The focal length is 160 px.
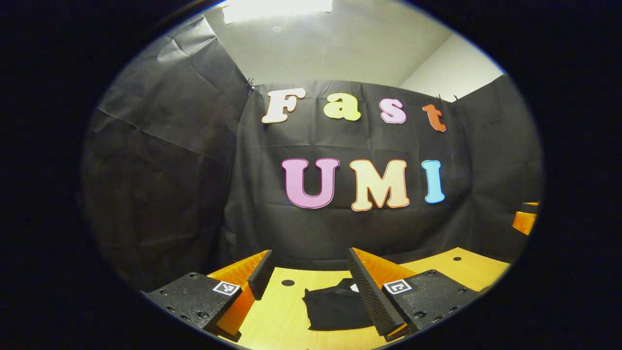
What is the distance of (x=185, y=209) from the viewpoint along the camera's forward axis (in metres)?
0.433

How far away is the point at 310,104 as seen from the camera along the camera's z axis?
2.862 feet

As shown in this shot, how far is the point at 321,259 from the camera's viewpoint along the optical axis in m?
0.707

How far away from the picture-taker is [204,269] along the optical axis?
1.459ft

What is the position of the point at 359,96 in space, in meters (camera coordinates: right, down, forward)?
(0.323, -0.604, 0.856)

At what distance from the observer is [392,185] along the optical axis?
0.708m

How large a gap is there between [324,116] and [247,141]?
50.4 cm

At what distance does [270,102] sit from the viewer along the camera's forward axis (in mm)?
920

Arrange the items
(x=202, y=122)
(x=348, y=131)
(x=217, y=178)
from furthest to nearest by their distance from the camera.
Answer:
(x=348, y=131) > (x=217, y=178) > (x=202, y=122)

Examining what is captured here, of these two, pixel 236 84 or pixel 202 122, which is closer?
pixel 202 122

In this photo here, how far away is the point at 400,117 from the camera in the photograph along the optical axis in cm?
78.6

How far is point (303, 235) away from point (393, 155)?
26.72 inches

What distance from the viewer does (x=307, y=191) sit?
0.764 metres

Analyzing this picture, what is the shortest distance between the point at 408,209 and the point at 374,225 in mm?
212

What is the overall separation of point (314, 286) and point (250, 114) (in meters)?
1.137

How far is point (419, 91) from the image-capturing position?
1380mm

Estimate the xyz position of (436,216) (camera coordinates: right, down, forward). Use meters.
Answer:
(0.696, 0.246, 0.611)

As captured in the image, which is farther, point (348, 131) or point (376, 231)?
point (348, 131)

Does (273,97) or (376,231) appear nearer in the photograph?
(376,231)

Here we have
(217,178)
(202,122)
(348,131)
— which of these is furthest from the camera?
(348,131)

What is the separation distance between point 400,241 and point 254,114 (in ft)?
4.136

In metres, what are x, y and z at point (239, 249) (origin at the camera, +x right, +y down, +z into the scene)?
(-0.406, 0.475, 0.725)

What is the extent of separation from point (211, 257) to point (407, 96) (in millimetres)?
1668
